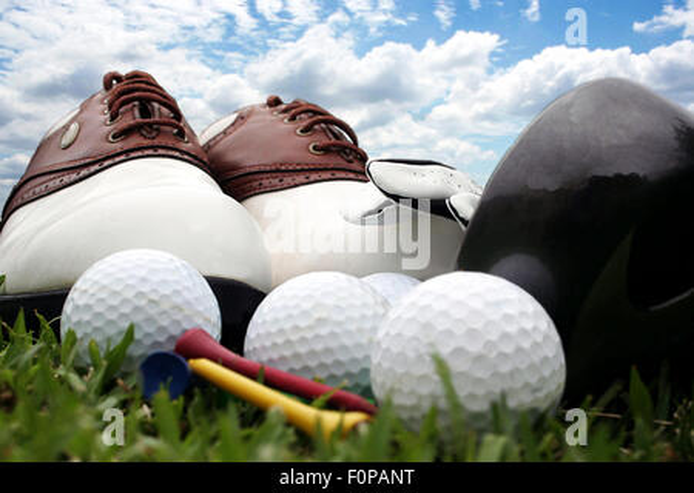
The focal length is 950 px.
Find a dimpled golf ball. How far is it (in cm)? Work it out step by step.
Position in the image: (469, 350)
Opposite edges: (372, 352), (562, 350)
Size in pixels = sqrt((562 - 372)^2 + (352 - 350)^2) = 190 px
True size ≈ 4.4 cm
Depth = focal length * true size / size in pixels = 950 * 4.4 / 190 = 22.0 cm
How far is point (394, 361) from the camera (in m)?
0.222
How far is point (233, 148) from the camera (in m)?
0.380
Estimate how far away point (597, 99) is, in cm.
25.7
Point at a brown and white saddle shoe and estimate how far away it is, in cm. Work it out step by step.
Position in the image: (321, 194)
Opposite edges: (213, 124), (444, 271)
Size in pixels = sqrt((444 - 213)^2 + (271 - 124)^2) = 274 px
True size ≈ 10.3 cm
Depth = focal length * true size / size in pixels = 950 * 10.3 / 274 = 35.7 cm
